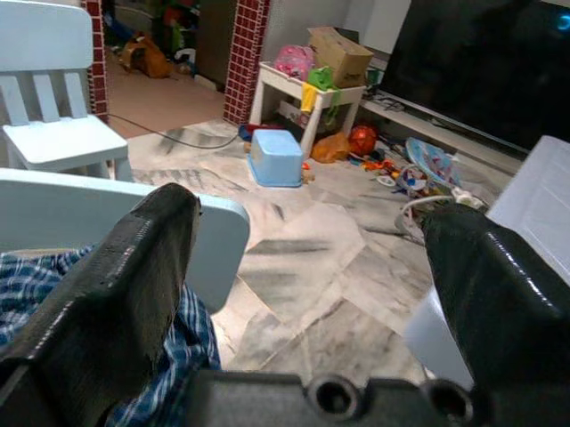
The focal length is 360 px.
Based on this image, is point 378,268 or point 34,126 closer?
point 34,126

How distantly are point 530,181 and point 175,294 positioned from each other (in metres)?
0.557

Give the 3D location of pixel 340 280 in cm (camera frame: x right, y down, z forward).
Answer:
(18.6, 24.1, 123.3)

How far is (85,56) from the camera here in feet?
3.689

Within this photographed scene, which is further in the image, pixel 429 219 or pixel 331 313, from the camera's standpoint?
pixel 331 313

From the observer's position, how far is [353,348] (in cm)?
103.0

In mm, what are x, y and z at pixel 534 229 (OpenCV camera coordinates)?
(261, 21, 380)

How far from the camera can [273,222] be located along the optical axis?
139.9 centimetres

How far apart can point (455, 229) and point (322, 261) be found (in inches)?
48.24

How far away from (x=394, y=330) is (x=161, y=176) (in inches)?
40.74

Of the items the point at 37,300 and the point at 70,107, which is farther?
the point at 70,107

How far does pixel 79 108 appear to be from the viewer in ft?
3.864

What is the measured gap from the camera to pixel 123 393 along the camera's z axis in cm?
6.7

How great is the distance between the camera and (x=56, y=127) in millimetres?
1109

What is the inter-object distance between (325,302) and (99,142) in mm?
851

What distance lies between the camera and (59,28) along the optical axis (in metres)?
1.045

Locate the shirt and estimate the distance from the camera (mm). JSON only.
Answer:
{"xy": [27, 266], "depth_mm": 292}

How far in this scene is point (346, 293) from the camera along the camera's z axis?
1193 millimetres
